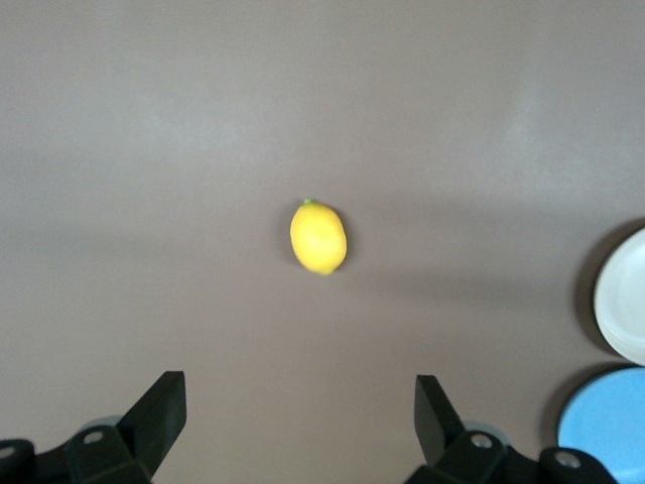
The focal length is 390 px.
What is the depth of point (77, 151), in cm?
48.3
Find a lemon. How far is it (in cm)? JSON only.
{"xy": [318, 241], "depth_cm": 46.4}
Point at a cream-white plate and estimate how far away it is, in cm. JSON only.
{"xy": [619, 297], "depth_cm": 48.6}
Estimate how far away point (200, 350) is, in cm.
52.7
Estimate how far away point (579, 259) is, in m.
0.490
